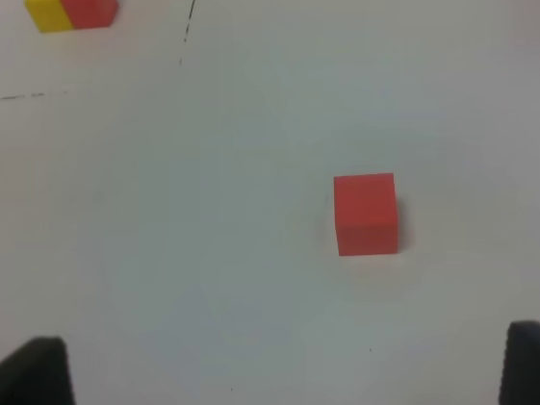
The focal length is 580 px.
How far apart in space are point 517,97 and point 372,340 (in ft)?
0.736

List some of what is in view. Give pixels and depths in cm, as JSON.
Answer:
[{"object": "red cube", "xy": [365, 214], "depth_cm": 34.0}]

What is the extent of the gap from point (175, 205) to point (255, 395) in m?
0.150

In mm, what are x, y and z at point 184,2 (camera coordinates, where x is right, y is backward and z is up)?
(-83, -570, 195)

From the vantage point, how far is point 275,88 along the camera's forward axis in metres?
0.475

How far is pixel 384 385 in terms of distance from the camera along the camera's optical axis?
0.313 meters

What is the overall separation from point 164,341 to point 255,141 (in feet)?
0.553

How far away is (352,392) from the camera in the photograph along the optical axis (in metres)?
0.312

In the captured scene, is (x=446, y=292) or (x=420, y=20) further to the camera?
(x=420, y=20)

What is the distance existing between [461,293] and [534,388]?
24.5 cm

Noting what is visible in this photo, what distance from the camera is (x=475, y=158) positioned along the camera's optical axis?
1.325 ft

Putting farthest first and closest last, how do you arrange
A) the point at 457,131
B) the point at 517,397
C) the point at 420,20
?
the point at 420,20 → the point at 457,131 → the point at 517,397

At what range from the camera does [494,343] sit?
12.64 inches

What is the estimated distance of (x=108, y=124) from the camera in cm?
46.7

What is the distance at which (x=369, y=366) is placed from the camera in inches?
12.60

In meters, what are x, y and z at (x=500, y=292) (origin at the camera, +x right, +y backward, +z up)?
(0.133, -0.340, -0.052)

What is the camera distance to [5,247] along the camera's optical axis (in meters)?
0.396

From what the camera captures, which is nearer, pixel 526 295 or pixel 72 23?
pixel 526 295
